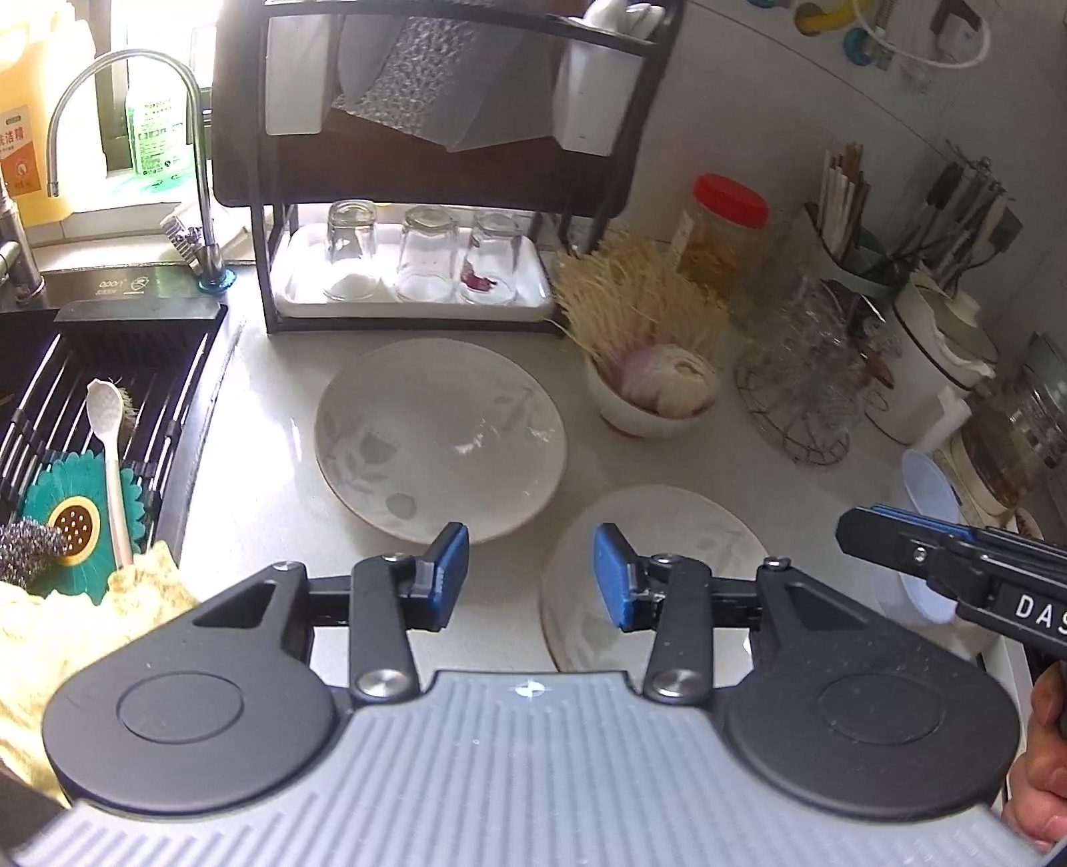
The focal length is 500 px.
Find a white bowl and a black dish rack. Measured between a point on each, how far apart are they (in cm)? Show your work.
White bowl: pixel (636, 418), depth: about 38.5 cm
Black dish rack: pixel (259, 250), depth: about 34.7 cm
Gap in the image plane: about 33.2 cm
Depth gap = 38.5 - 34.7 = 3.8 cm
Distance = sqrt(gap in the image plane^2 + depth gap^2) = sqrt(33.2^2 + 3.8^2) = 33.4 cm
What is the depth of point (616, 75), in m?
0.31
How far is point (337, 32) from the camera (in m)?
0.24
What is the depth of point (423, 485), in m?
0.36
